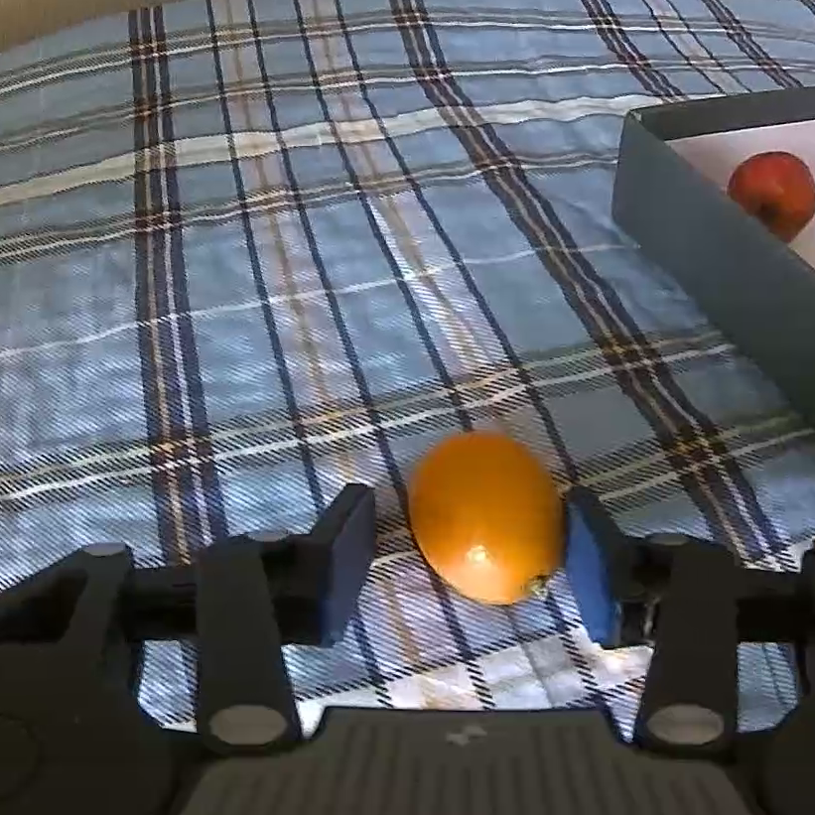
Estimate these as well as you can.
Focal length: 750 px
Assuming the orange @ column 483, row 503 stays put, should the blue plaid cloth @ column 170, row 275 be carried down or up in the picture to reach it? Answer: down
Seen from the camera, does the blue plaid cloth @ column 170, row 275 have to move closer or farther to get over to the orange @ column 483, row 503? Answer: closer
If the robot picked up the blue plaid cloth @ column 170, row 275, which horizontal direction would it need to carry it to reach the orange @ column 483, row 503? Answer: right
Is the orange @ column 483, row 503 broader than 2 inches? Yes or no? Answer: no
